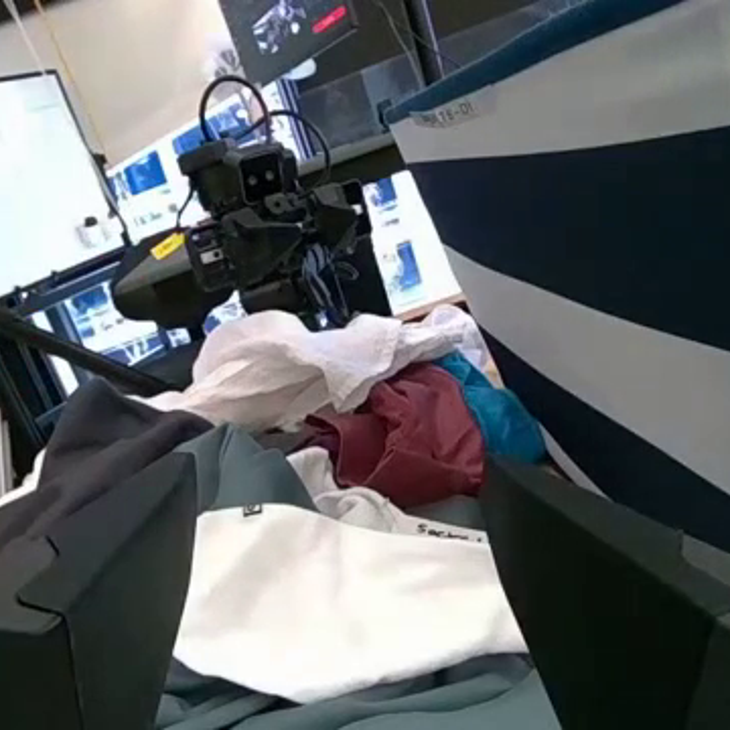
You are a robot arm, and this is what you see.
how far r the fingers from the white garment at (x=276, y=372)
411 millimetres
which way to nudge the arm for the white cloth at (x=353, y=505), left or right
right
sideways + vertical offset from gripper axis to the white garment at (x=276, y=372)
15 millimetres left / 130 millimetres down
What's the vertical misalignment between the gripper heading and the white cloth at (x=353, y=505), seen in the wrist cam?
123 millimetres down
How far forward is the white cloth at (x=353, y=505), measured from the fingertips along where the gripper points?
186 millimetres
